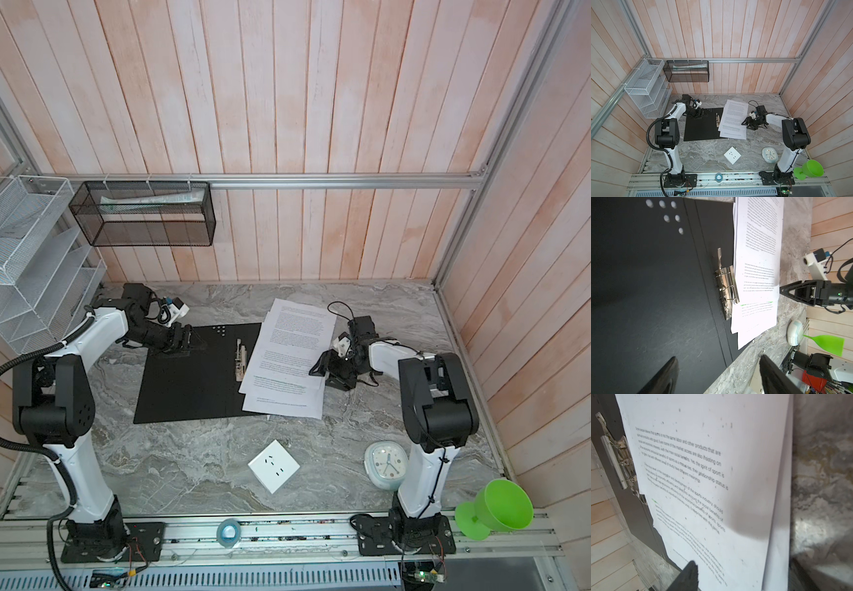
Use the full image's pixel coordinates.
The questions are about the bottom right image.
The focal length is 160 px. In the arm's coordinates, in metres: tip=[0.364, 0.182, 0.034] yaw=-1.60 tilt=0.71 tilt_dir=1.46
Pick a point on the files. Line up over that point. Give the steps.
Files: pixel (703, 458)
Where the gripper would land: (757, 550)
Gap right in the picture: about -0.045 m
Gap up in the picture: about 0.054 m
Picture right, in the arm's axes = (cos(yaw), sin(yaw)) = (cos(-1.60), sin(-1.60)) = (-0.029, -1.000)
Picture up, in the arm's axes = (-sin(yaw), cos(yaw)) = (1.000, -0.029)
Move = gap right * picture right + gap up * picture up = -0.045 * (-0.029, -1.000) + 0.054 * (1.000, -0.029) = (0.055, 0.043) m
Goal = tip + move = (0.364, 0.182) + (0.055, 0.043) = (0.419, 0.225) m
Distance to move = sqrt(0.055^2 + 0.043^2) = 0.070 m
Lined up before moving (within 0.02 m)? 0.070 >= 0.02, so no
